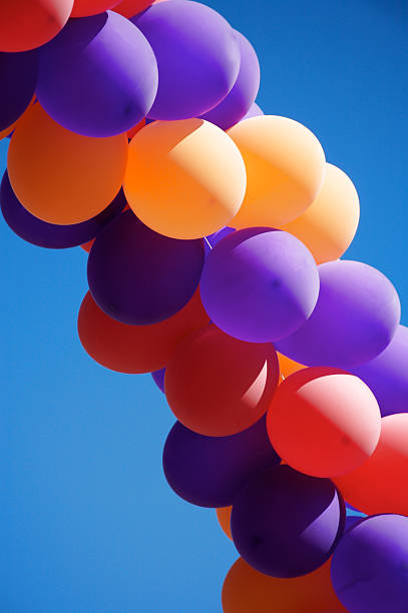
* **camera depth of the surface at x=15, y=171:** 2.59 m.
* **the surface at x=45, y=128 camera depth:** 2.56 m.
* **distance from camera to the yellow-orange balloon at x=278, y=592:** 2.73 m.
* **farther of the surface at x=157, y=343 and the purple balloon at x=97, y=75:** The surface at x=157, y=343.
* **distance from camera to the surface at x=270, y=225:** 2.73 m.
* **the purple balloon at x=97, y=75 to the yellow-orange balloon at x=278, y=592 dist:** 1.22 m.
